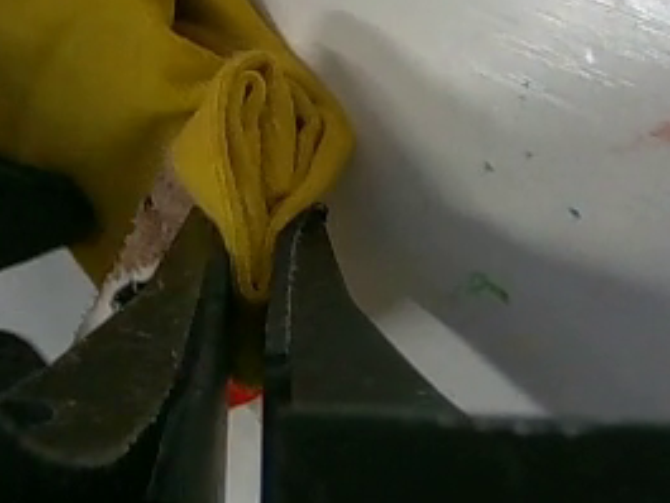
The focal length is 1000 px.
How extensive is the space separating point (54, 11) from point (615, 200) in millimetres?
98

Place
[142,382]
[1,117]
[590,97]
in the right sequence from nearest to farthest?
[142,382], [590,97], [1,117]

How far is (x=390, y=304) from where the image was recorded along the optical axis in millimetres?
155

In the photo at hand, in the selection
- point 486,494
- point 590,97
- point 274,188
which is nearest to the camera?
point 486,494

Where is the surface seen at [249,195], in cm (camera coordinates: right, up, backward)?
(-1.2, 0.8, -13.3)

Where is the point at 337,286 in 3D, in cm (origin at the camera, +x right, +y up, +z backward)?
(0.0, -0.4, -11.0)

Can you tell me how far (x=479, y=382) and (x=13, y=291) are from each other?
15.7cm

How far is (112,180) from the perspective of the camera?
180 millimetres

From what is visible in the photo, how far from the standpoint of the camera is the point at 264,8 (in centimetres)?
14.8

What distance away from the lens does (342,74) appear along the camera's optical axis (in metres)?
0.142

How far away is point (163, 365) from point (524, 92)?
2.27 inches

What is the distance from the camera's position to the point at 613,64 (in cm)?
11.0

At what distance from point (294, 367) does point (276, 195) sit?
0.051 m

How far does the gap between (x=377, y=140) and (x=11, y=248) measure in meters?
0.089

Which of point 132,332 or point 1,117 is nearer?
point 132,332

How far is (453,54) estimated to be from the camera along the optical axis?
12.6cm

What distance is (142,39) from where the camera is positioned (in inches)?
6.02

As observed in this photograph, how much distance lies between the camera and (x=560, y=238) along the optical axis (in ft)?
0.414

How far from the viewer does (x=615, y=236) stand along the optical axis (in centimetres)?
12.0

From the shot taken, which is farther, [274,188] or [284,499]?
[274,188]

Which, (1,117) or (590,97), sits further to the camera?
(1,117)

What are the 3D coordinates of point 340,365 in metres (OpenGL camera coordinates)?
(0.000, -0.010, -0.089)
